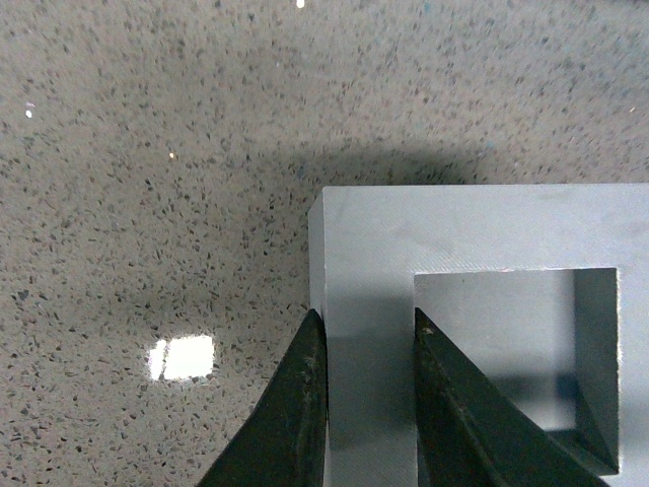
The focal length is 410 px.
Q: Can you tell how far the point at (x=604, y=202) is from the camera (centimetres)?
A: 9.9 cm
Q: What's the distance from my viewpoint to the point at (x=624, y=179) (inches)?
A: 8.1 in
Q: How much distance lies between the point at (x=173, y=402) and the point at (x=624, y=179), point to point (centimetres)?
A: 24.0 cm
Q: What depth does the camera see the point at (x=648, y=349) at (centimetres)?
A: 10.3 cm
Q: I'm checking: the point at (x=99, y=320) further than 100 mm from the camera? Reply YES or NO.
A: YES
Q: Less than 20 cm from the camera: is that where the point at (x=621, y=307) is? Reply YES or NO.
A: YES
